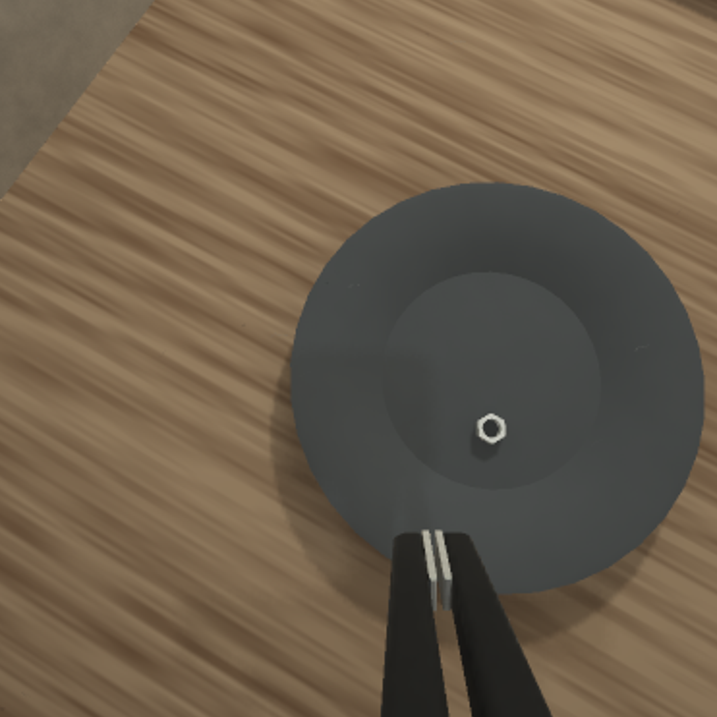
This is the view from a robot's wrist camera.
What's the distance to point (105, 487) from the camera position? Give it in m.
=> 0.207 meters
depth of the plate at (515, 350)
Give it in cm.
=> 20.4 centimeters
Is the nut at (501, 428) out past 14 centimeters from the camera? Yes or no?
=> yes
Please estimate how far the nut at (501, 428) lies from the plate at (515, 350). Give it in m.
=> 0.031 meters
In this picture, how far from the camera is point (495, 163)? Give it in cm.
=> 22.3 centimeters
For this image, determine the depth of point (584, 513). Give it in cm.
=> 18.6 centimeters
